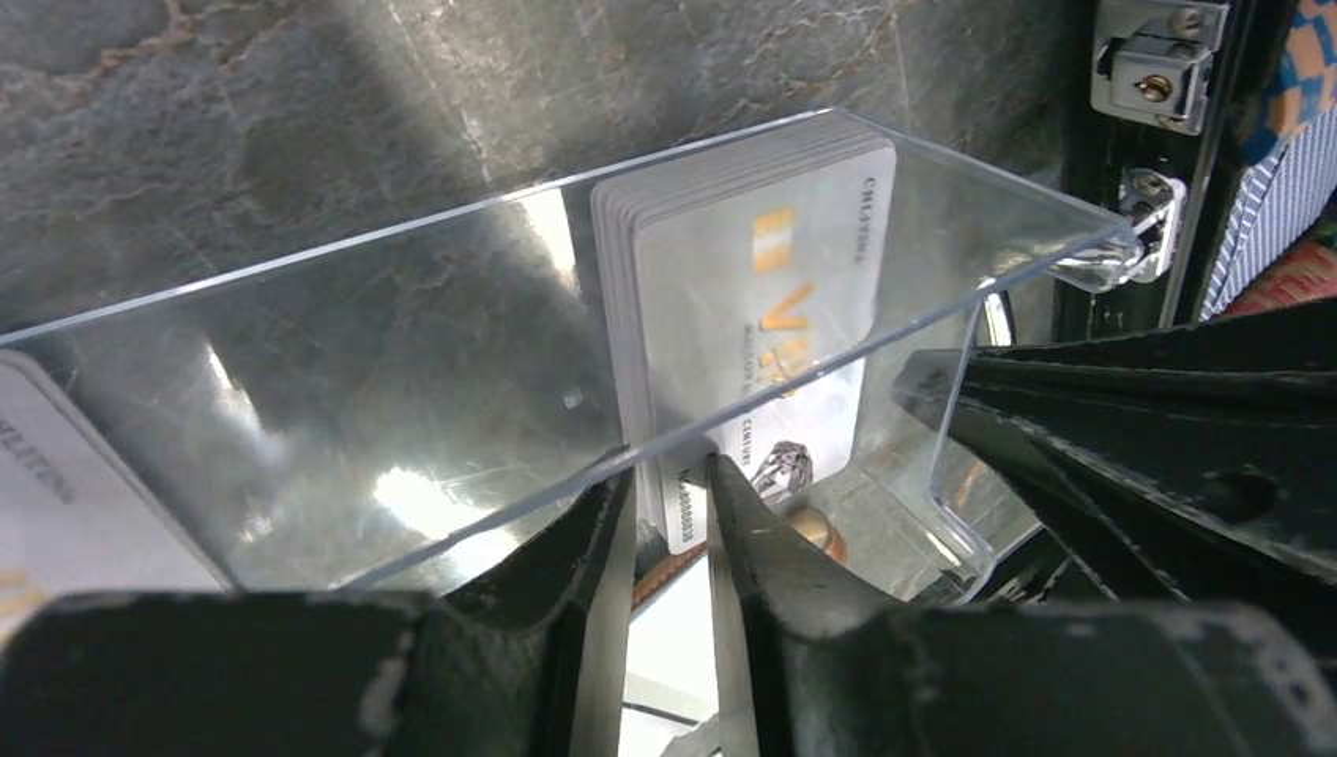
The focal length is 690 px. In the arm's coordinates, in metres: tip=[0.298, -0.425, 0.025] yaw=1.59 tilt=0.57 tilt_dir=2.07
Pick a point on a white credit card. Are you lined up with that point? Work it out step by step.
White credit card: at (90, 536)
Where the gripper would land: (670, 465)
Gap right in the image: about -0.098 m
Gap up in the image: about 0.020 m (as if seen from straight overhead; perspective puts the point's pixel below the landing spot)
Image right, in the arm's axes = (cos(yaw), sin(yaw)) = (cos(1.59), sin(1.59)) = (-0.019, 1.000)
Image up, in the arm's axes = (-sin(yaw), cos(yaw)) = (-1.000, -0.019)
Move = gap right * image right + gap up * image up = -0.098 * (-0.019, 1.000) + 0.020 * (-1.000, -0.019) = (-0.018, -0.098) m
Goal = tip + move = (0.298, -0.425) + (-0.018, -0.098) = (0.280, -0.523) m
Length of the move = sqrt((-0.018)^2 + (-0.098)^2) = 0.100 m
Lined up (within 0.02 m)? 0.100 >= 0.02, so no
